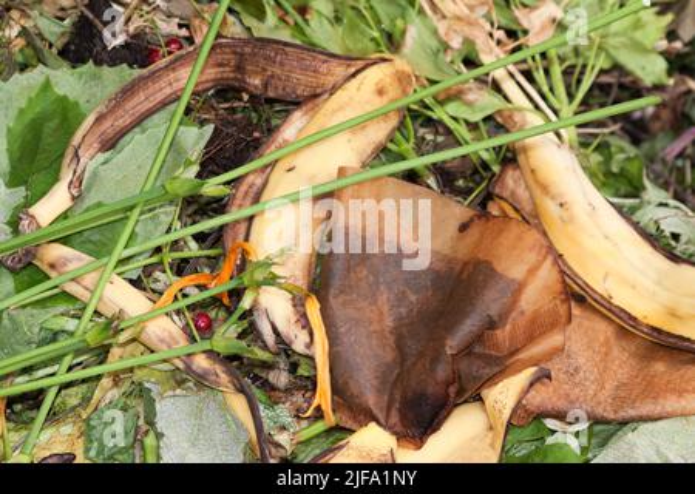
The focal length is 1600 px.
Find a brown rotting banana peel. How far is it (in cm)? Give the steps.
Location: (314, 173)
Edge pixels: (261, 331), (382, 62)
Size in pixels = √((382 − 261)² + (331 − 62)²) = 295 px
Physical size ≈ 13.0 cm
Distance from the camera = focal length × physical size / size in pixels = 1600 × 13.0 / 295 = 70.5 cm
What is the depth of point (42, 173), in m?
0.691
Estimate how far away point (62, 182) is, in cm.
68.0
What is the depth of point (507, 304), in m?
0.685
